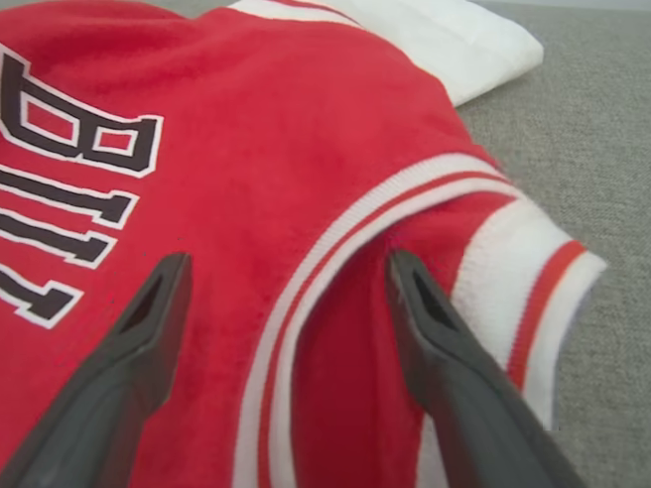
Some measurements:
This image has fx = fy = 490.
### Estimate how far from the lens the spot at (606, 427) is. In cm, please. Round it.
approx. 11 cm

### Estimate how far from the lens the spot at (632, 1) is. In cm, please. Round it.
approx. 39 cm

### Estimate how far from the lens the spot at (622, 1) is. In cm, please. Round it.
approx. 39 cm

